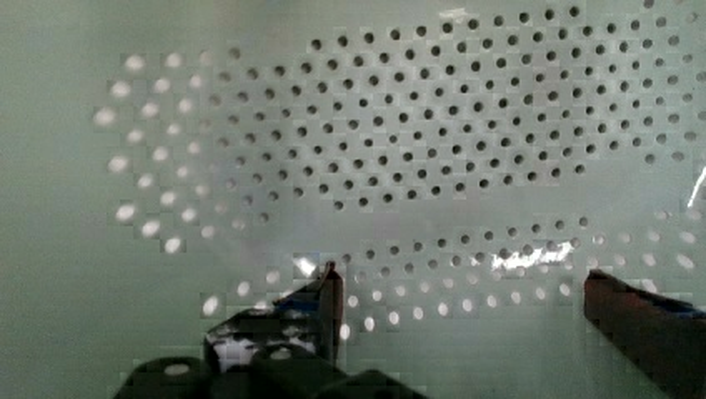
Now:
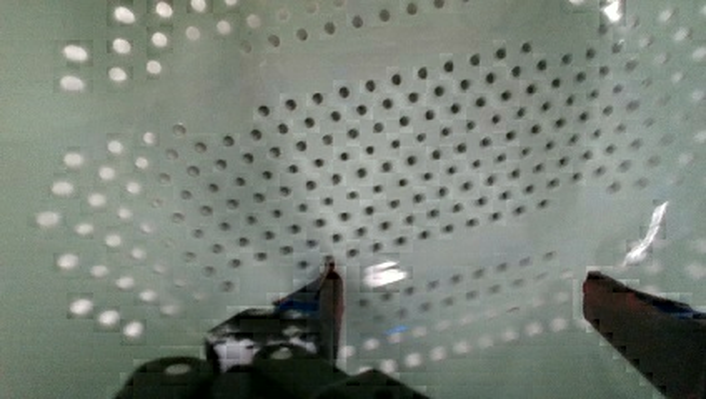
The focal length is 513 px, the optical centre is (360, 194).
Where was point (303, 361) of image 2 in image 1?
on the gripper
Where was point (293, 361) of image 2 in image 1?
on the gripper
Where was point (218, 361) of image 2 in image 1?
on the gripper
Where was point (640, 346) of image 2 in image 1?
on the gripper
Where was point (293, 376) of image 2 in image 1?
on the gripper
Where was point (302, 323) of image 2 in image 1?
on the gripper
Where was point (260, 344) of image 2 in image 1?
on the gripper
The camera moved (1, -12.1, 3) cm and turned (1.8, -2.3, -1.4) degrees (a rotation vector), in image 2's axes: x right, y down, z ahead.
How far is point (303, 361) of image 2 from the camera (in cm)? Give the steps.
Same point in image 1: it moves with the camera, so can't triangulate
Estimated depth ≈ 10.0 cm
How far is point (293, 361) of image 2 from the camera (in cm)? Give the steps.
Same point in image 1: it moves with the camera, so can't triangulate
Estimated depth ≈ 10.0 cm
